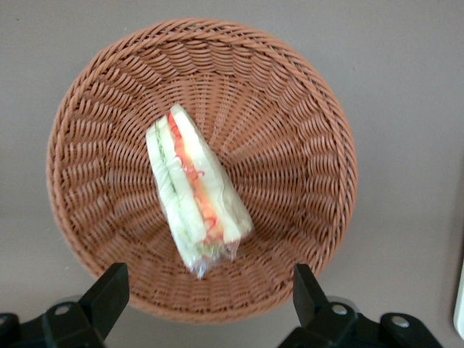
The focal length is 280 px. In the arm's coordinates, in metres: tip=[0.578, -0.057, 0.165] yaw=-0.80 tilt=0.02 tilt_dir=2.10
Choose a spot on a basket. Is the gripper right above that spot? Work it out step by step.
Basket: pixel (304, 109)
Spot straight below the gripper: (218, 239)
Gap right in the picture ≈ 0.078 m
Gap up in the picture ≈ 0.098 m
Picture right, in the arm's axes = (cos(yaw), sin(yaw)) = (cos(-0.80), sin(-0.80)) = (0.697, -0.717)
Picture up, in the arm's axes = (-sin(yaw), cos(yaw)) = (0.717, 0.697)
Move = gap right × picture right + gap up × picture up = 0.078 × (0.697, -0.717) + 0.098 × (0.717, 0.697) = (0.125, 0.012) m
Target = tip + move = (0.578, -0.057) + (0.125, 0.012) = (0.703, -0.045) m
Length of the move = √(0.125² + 0.012²) = 0.126 m
Lined up (within 0.02 m)? 0.126 ≥ 0.02, so no
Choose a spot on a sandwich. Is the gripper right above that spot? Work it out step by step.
Sandwich: pixel (196, 190)
Spot straight below the gripper: (218, 239)
Gap right in the picture ≈ -0.017 m
Gap up in the picture ≈ 0.034 m
Picture right, in the arm's axes = (cos(yaw), sin(yaw)) = (cos(-0.80), sin(-0.80)) = (0.697, -0.717)
Picture up, in the arm's axes = (-sin(yaw), cos(yaw)) = (0.717, 0.697)
Move = gap right × picture right + gap up × picture up = -0.017 × (0.697, -0.717) + 0.034 × (0.717, 0.697) = (0.013, 0.036) m
Target = tip + move = (0.578, -0.057) + (0.013, 0.036) = (0.591, -0.021) m
Length of the move = √(0.013² + 0.036²) = 0.038 m
Lined up (within 0.02 m)? 0.038 ≥ 0.02, so no
